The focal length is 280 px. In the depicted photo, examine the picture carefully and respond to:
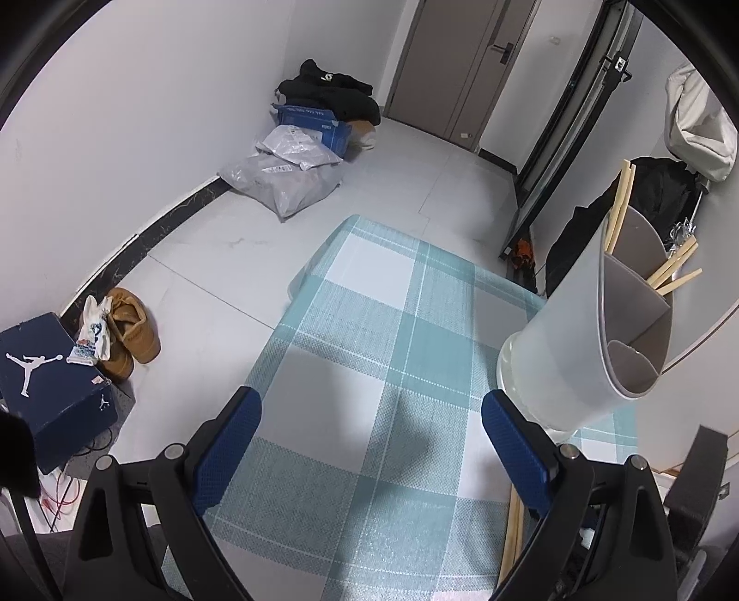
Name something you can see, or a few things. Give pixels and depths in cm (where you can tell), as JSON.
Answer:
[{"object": "blue box", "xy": [314, 123], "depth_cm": 97.1}, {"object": "dark shoe box", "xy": [51, 389]}, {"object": "holder", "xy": [578, 361], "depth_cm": 14.1}]

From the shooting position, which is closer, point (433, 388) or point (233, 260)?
point (433, 388)

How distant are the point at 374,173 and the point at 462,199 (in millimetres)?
480

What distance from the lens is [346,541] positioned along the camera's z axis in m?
0.131

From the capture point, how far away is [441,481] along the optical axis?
16.8 centimetres

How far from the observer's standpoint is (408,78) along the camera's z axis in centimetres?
174.0

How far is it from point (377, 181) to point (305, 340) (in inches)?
48.21

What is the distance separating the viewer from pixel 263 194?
901mm

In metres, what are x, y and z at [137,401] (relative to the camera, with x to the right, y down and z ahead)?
(-0.533, 0.198, 0.473)

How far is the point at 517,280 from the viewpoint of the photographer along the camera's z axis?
3.306ft

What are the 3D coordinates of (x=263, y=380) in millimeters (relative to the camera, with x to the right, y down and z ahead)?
(-71, 43, 180)

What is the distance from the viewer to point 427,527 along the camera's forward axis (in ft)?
0.480

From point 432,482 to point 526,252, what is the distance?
114.9cm

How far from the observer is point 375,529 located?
13.9 cm

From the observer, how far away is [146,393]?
493 millimetres

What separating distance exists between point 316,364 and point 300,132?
3.691 feet

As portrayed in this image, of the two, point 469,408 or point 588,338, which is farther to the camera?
point 469,408

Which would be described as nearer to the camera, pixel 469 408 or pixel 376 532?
pixel 376 532
